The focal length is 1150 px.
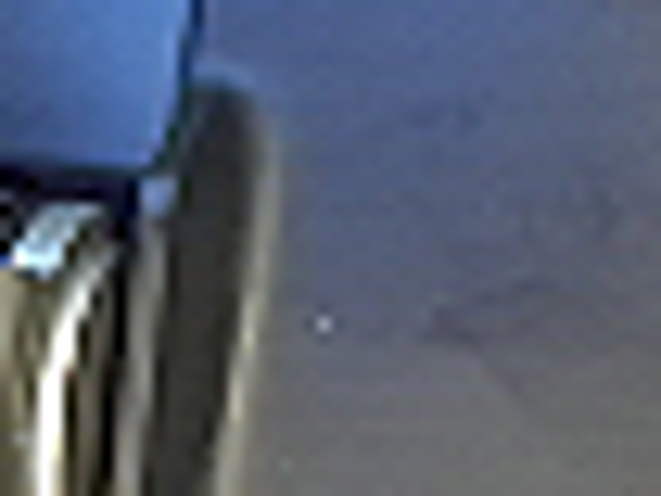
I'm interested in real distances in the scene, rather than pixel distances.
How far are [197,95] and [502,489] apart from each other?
0.173m

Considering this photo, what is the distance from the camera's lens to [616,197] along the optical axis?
0.408 meters

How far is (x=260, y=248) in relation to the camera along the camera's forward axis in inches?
16.06

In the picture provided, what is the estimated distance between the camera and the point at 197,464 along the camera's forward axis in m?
0.403

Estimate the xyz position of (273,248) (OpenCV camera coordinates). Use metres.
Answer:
(-0.021, 0.000, 0.408)

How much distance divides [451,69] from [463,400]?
0.114 meters

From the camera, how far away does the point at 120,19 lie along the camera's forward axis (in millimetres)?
435

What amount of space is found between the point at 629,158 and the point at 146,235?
162 millimetres

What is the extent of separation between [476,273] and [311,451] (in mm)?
83

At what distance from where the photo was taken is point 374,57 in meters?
0.415

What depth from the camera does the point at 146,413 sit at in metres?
0.395

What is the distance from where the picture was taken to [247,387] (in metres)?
0.405

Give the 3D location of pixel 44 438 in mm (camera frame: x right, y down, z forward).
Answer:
(-89, 60, 351)

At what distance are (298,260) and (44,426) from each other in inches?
4.27

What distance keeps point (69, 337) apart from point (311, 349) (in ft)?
0.288

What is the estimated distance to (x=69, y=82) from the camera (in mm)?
437

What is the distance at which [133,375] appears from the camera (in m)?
0.387

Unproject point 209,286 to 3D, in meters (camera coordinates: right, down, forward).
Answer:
(-0.043, 0.014, 0.408)
